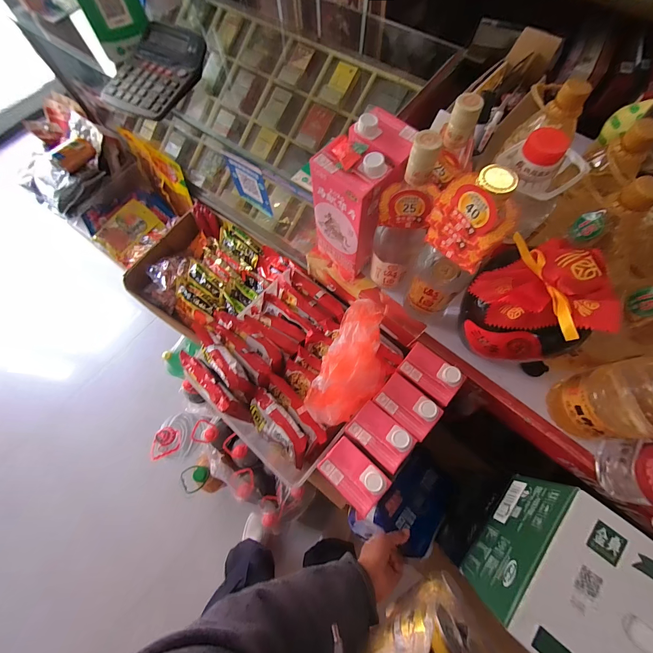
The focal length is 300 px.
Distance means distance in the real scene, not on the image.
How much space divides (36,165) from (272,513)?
1254 millimetres

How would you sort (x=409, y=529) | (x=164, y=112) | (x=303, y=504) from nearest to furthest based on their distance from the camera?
1. (x=409, y=529)
2. (x=164, y=112)
3. (x=303, y=504)

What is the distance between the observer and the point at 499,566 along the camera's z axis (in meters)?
0.353

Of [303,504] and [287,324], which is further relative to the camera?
[303,504]

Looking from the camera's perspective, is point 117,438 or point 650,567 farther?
point 117,438

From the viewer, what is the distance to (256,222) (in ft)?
2.723

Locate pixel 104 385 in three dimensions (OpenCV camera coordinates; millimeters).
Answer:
(-1061, 282, 1450)

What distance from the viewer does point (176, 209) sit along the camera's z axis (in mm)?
1003

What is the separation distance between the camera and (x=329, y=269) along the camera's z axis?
0.554m

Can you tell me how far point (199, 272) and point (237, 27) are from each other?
0.677 meters

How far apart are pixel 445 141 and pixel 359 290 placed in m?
0.248

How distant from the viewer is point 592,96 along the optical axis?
37.43 inches

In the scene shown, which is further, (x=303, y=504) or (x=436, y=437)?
(x=303, y=504)

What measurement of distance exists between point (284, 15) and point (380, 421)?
4.716 ft

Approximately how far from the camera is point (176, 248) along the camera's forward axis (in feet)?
2.986

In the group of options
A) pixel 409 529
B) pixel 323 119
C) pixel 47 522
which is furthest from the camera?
pixel 47 522

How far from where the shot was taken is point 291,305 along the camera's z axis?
60.3 centimetres

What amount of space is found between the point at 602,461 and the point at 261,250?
2.629ft

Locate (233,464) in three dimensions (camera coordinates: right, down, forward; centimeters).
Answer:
(-28.4, 42.5, 93.3)

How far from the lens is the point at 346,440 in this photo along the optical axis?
443 mm

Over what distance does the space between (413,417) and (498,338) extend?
16.5cm

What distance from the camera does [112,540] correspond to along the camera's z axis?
1544mm

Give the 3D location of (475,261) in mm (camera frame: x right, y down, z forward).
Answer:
(158, -68, 322)
